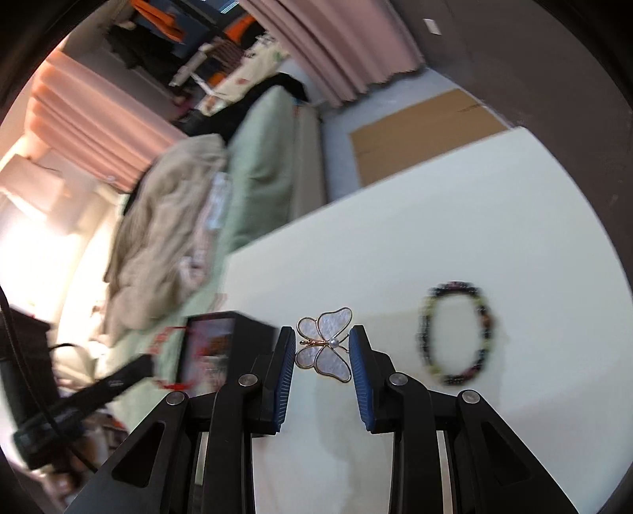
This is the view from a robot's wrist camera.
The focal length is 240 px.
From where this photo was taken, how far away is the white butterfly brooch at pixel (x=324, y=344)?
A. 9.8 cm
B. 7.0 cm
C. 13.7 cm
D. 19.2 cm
C.
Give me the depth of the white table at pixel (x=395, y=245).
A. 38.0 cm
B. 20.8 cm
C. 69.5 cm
B.
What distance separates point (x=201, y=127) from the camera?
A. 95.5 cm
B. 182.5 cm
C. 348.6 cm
A.
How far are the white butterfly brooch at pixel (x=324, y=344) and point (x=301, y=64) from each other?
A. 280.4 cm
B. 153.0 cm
B.
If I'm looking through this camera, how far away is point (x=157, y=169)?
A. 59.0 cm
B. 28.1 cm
A.
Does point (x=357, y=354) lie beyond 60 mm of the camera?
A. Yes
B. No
A.
